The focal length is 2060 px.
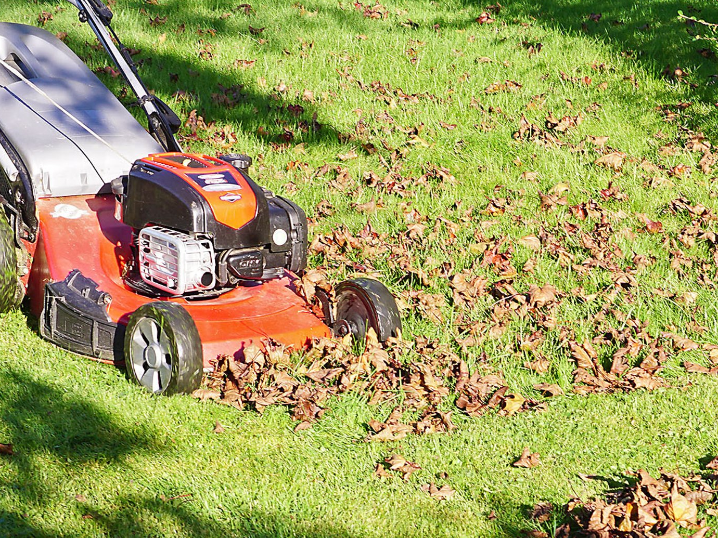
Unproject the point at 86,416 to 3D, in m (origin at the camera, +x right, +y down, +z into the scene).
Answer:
(-0.97, 0.53, 7.34)

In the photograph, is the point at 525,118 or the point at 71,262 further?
the point at 525,118

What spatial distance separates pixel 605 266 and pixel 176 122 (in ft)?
7.34

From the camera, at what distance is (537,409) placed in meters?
7.89

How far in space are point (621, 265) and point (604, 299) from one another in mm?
791

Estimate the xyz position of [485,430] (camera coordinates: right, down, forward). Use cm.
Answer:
(46, 59, 753)

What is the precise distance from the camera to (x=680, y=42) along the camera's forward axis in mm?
15536

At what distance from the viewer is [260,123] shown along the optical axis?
13.9m

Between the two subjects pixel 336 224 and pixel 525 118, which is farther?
pixel 525 118

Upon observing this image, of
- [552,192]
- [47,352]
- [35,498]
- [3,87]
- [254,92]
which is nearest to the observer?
[35,498]

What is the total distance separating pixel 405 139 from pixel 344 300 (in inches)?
195

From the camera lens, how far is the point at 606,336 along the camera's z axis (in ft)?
29.6

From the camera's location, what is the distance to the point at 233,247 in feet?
26.2

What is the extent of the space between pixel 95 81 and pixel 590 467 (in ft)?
14.1

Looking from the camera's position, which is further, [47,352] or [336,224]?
[336,224]

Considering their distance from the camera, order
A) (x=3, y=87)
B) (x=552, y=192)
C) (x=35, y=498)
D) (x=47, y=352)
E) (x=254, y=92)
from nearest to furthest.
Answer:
(x=35, y=498), (x=47, y=352), (x=3, y=87), (x=552, y=192), (x=254, y=92)

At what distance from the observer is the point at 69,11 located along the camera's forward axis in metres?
17.7

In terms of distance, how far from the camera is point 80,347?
319 inches

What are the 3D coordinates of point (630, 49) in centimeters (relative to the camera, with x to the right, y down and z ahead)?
(204, -166, 1560)

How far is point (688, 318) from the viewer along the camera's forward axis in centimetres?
934

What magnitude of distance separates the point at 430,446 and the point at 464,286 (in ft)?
8.10

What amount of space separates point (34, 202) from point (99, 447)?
1907 mm

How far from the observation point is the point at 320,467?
6989mm
